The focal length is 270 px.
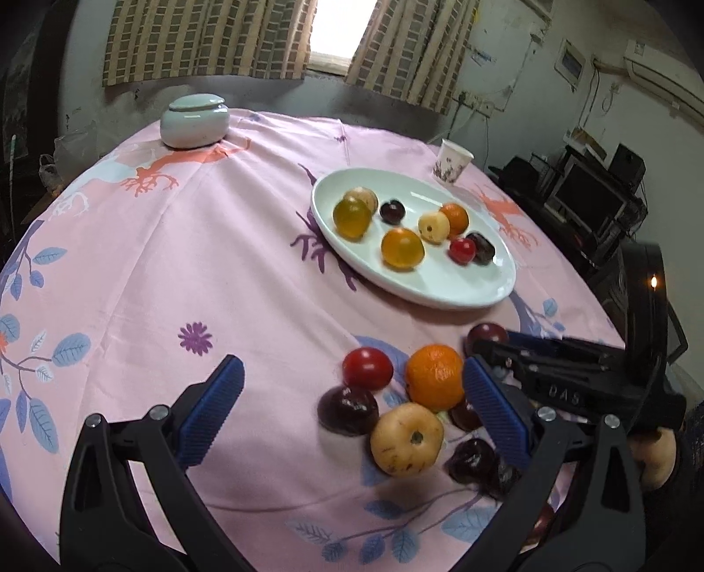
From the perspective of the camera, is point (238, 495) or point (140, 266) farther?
point (140, 266)

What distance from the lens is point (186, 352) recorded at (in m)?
0.152

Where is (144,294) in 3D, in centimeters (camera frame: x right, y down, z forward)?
(-16.4, 1.2, 16.8)

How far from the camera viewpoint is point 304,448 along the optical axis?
0.133 m

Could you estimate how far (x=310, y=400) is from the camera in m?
0.156

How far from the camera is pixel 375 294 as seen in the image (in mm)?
231

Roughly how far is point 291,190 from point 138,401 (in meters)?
0.293

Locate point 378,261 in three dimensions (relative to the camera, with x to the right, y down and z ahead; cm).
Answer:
(2.6, -1.8, 26.5)

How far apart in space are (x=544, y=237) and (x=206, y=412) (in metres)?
0.615

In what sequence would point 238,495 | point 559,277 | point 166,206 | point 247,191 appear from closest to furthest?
point 238,495
point 166,206
point 247,191
point 559,277

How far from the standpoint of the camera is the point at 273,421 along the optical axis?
140 mm

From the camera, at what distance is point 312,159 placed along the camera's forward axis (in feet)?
1.430

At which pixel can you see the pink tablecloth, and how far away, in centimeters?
(198, 247), 22.0 centimeters

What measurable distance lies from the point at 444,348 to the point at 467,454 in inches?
2.94

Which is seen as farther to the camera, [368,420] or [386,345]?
[386,345]

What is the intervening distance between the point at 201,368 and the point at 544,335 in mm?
349

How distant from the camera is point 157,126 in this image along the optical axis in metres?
0.414

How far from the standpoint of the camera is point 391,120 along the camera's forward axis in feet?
3.513
